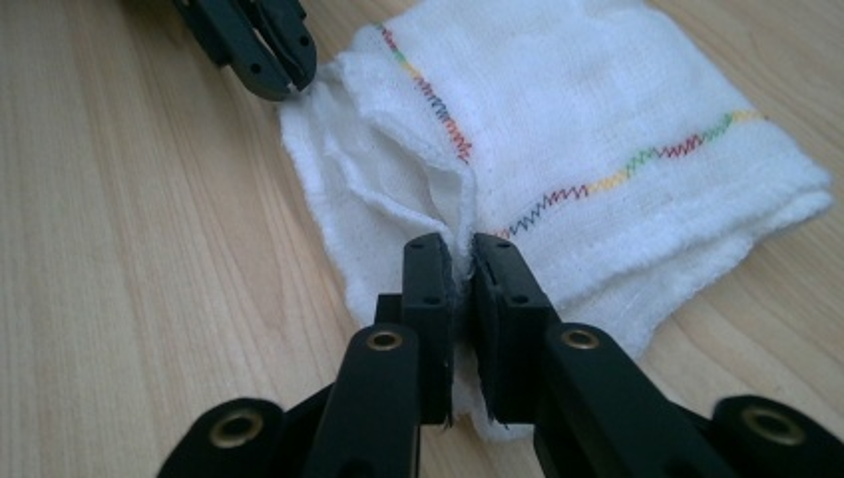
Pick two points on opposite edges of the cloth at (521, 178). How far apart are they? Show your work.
True size ≈ 13.9 cm
Edges: (301, 178), (827, 178)
Apparent size = 827 - 301 = 526 px
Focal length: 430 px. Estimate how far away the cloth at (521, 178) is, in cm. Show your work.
Distance from the camera = focal length * true size / apparent size = 430 * 13.9 / 526 = 11.4 cm
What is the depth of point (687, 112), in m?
0.124
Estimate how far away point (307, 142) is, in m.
0.134
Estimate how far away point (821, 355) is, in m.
0.126
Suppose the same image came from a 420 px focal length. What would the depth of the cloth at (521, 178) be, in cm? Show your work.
Distance from the camera = focal length * true size / apparent size = 420 * 13.9 / 526 = 11.1 cm
